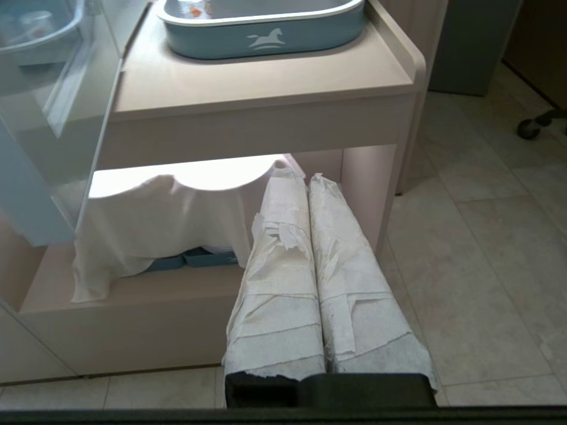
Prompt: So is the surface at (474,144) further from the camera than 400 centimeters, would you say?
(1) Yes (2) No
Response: (2) No

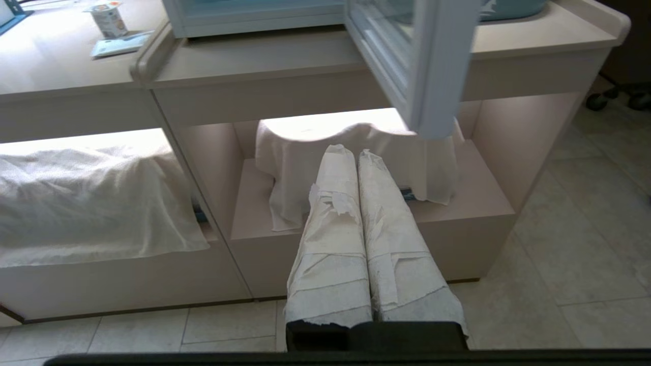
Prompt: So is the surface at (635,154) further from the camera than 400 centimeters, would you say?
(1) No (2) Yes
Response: (1) No

